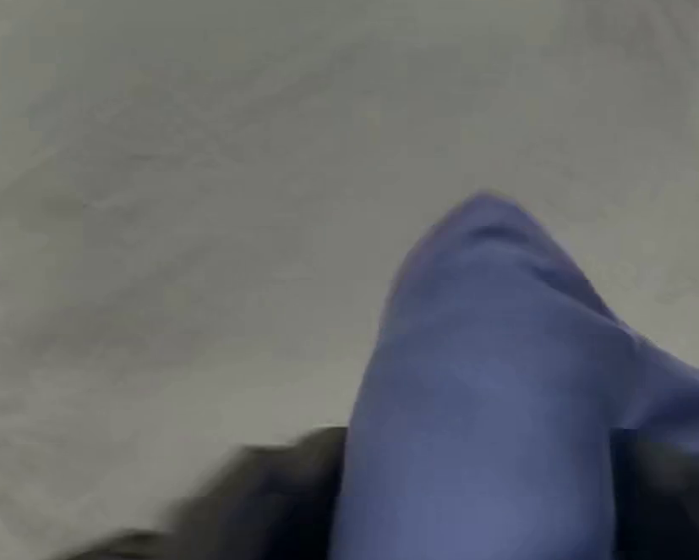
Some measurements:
closer to camera (the surface at x=442, y=39 vs the surface at x=436, y=215): surface at x=436, y=215
depth to the surface at x=307, y=315 (m): 0.16
camera proximity the surface at x=203, y=48 vs the surface at x=672, y=33: surface at x=203, y=48
